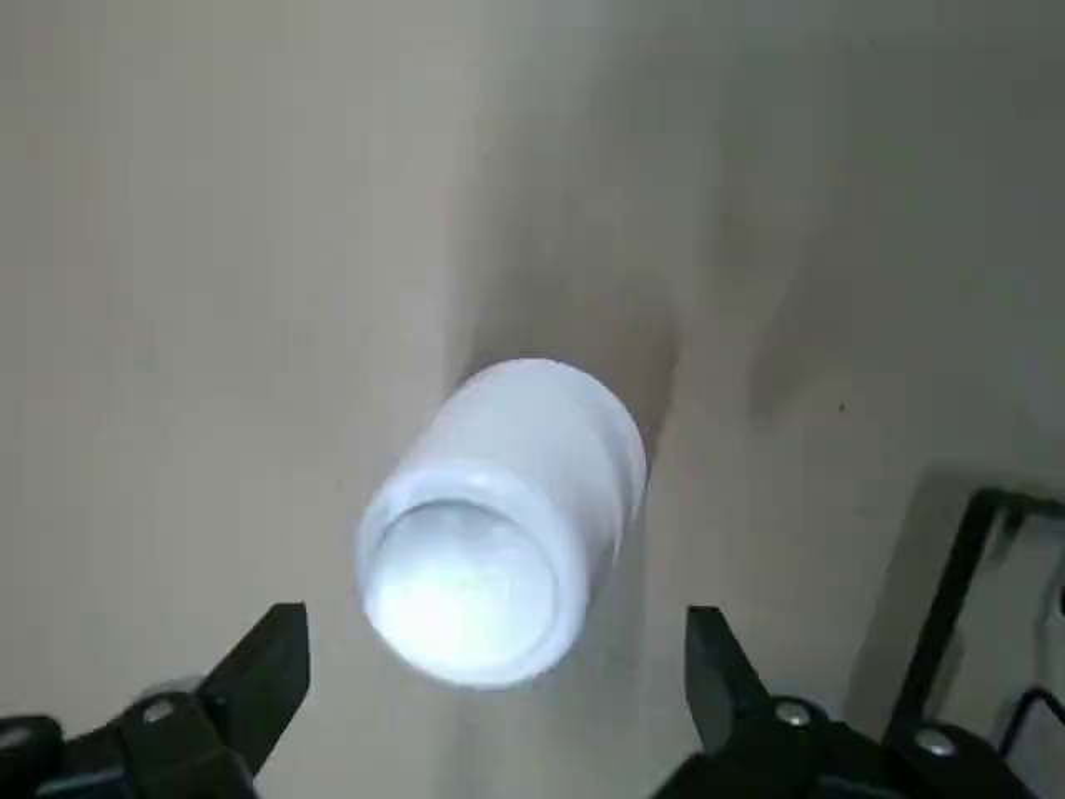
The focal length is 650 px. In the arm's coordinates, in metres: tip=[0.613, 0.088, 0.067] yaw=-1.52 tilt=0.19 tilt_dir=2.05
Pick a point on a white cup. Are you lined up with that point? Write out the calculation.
White cup: pixel (501, 518)
Going straight down, the gripper lands at: (501, 618)
Gap right in the image ≈ 0.004 m
Gap up in the image ≈ 0.032 m
Image right, in the arm's axes = (cos(yaw), sin(yaw)) = (cos(-1.52), sin(-1.52)) = (0.051, -0.999)
Image up, in the arm's axes = (-sin(yaw), cos(yaw)) = (0.999, 0.051)
Move = gap right * image right + gap up * image up = 0.004 * (0.051, -0.999) + 0.032 * (0.999, 0.051) = (0.032, -0.002) m
Goal = tip + move = (0.613, 0.088) + (0.032, -0.002) = (0.645, 0.086) m
Distance to move = sqrt(0.032^2 + (-0.002)^2) = 0.032 m
Lined up (within 0.02 m)? 0.032 >= 0.02, so no
